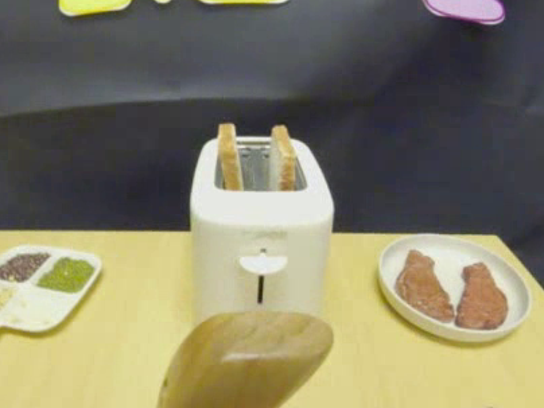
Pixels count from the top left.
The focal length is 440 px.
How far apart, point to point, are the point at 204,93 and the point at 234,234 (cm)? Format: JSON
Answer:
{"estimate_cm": 37.9}
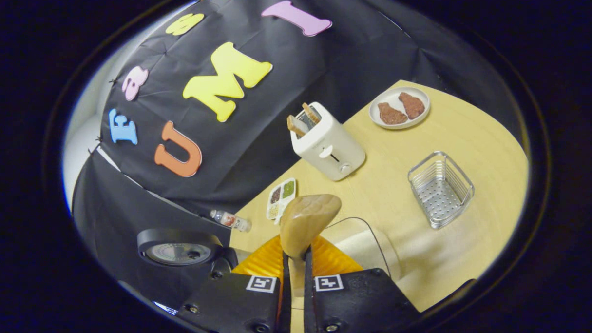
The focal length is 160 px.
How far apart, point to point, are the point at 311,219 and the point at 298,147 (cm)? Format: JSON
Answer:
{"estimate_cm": 30.1}
